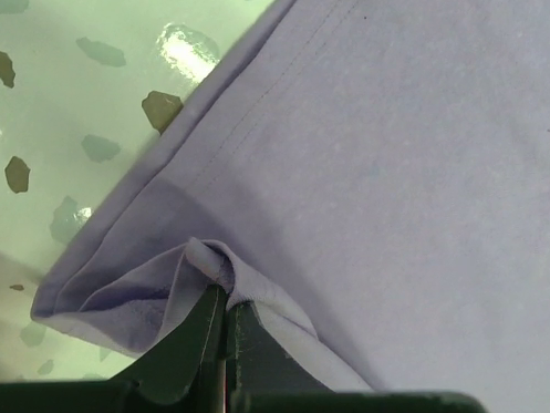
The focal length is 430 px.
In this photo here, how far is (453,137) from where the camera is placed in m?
0.215

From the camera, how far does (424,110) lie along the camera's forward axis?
20.3 centimetres

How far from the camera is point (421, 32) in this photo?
187 millimetres

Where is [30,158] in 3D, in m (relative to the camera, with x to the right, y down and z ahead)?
(-0.090, -0.018, 0.154)

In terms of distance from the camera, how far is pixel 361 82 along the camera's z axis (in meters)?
0.187

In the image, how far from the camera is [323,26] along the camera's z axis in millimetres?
172

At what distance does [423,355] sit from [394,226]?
0.345 feet

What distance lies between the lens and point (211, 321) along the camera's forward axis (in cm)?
10.5

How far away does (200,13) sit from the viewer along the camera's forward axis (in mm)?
155

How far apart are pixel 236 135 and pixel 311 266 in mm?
79

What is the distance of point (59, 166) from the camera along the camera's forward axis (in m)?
0.159

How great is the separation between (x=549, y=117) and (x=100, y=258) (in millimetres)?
232

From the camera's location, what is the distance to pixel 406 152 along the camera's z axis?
0.209 m

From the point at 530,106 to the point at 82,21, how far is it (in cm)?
21.0

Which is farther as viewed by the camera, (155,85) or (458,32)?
(458,32)

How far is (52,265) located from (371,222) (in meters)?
0.148

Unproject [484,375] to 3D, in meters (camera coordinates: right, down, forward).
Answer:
(0.150, 0.121, 0.309)

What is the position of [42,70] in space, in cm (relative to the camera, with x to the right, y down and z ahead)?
(-8.0, -4.7, 14.5)

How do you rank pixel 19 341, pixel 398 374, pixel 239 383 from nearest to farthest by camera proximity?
pixel 239 383 → pixel 19 341 → pixel 398 374

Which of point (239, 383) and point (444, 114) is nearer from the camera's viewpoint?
point (239, 383)

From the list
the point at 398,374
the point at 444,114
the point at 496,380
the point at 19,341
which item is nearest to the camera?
the point at 19,341

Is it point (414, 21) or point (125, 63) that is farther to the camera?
point (414, 21)
